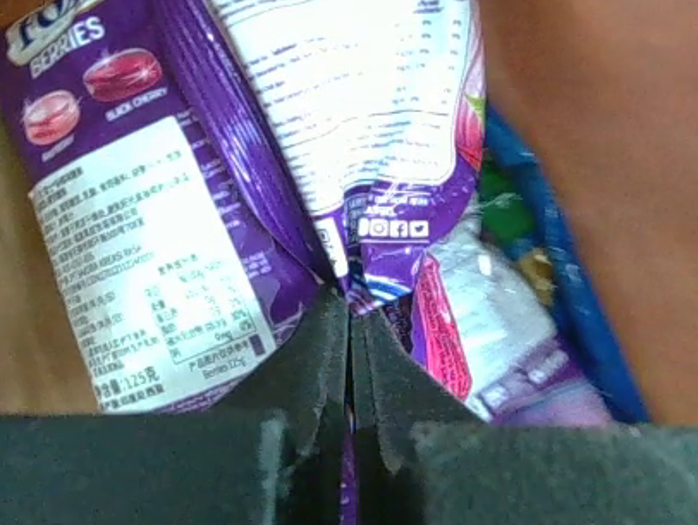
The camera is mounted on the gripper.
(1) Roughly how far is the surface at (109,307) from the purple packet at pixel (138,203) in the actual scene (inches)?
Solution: 0.9 inches
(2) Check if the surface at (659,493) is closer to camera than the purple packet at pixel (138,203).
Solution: yes
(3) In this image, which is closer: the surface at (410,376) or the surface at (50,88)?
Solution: the surface at (410,376)
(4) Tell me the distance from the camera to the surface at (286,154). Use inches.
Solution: 5.1 inches
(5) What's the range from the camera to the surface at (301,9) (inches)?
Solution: 5.1 inches
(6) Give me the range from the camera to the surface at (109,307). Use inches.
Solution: 5.5 inches
